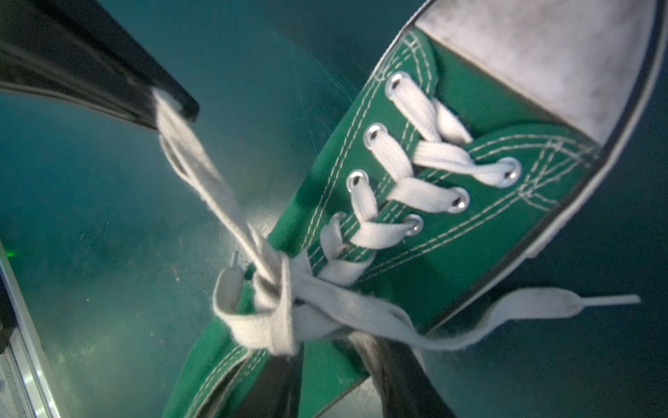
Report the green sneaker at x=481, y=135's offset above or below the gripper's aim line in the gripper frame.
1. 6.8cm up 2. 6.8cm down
1. 6.8cm up

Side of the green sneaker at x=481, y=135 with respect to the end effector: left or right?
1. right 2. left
1. right

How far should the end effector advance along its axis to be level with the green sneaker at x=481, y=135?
1.4cm

